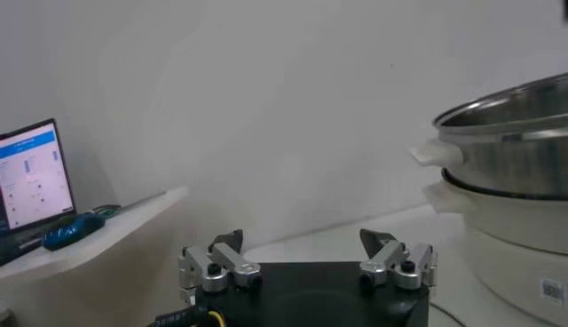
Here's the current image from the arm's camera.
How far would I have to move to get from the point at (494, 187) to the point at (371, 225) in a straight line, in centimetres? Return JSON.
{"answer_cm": 37.1}
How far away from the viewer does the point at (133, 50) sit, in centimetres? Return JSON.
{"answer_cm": 68.4}
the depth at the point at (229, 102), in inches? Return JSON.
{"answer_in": 26.8}
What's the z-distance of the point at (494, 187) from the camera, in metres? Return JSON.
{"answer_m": 0.292}
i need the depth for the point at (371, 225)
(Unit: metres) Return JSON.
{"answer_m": 0.646}
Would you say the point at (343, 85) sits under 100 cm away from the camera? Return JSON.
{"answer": true}
